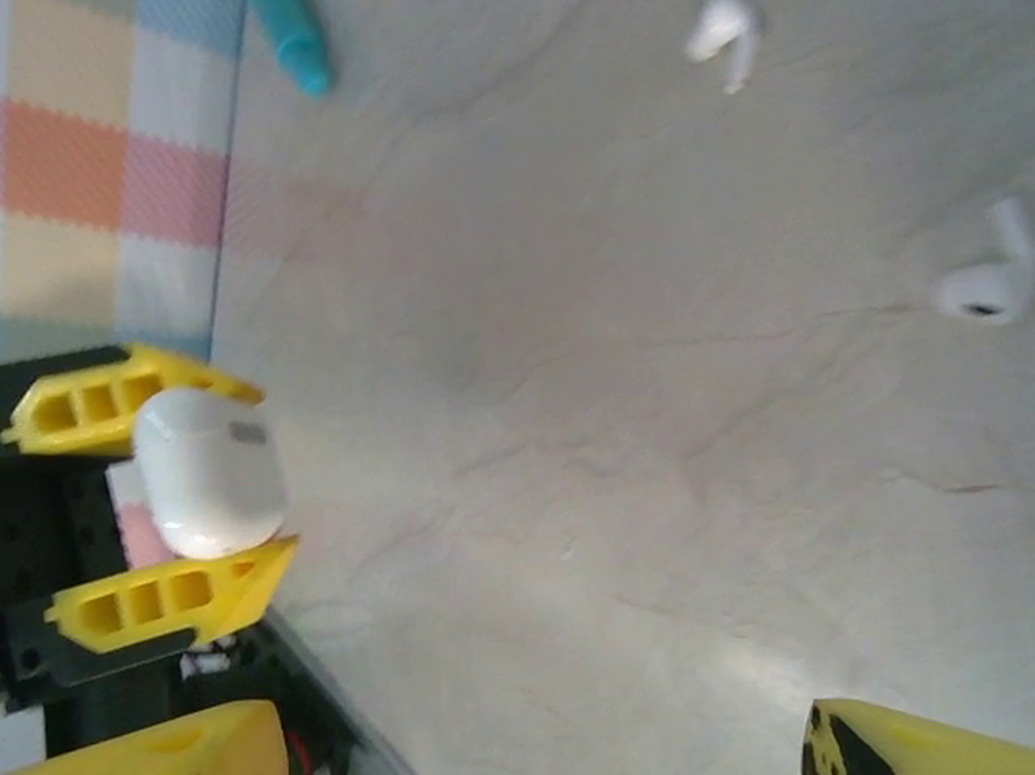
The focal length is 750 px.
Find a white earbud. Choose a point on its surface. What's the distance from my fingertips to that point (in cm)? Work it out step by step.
Where the fingertips would meet: pixel (542, 740), depth ≈ 9.3 cm
White earbud: pixel (988, 293), depth ≈ 18.1 cm
Forward = object depth - fingertip depth = 18.1 - 9.3 = 8.8 cm
Right of the fingertips ≈ 11.0 cm
Down from the fingertips ≈ -7.5 cm
Distance = √(forward² + right² + down²) = √(8.8² + 11.0² + (-7.5)²) = 16.0 cm
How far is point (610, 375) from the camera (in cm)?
29.9
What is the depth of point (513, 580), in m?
0.345
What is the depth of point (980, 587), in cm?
19.4
